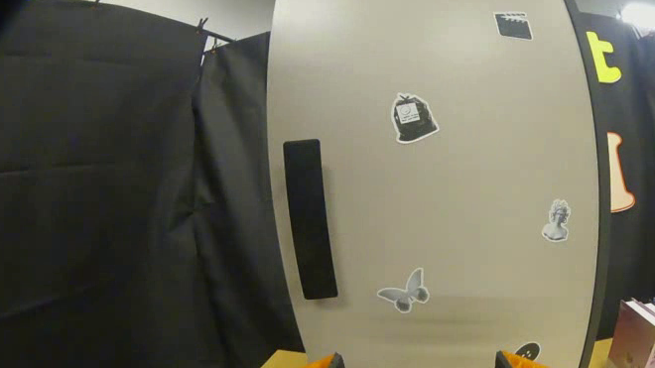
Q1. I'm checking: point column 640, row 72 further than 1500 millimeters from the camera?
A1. no

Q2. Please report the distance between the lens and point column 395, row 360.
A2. 269 millimeters

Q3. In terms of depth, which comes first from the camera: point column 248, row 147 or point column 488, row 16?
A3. point column 488, row 16

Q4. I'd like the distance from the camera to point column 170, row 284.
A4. 891 millimeters

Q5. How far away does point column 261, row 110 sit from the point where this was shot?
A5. 998 millimeters

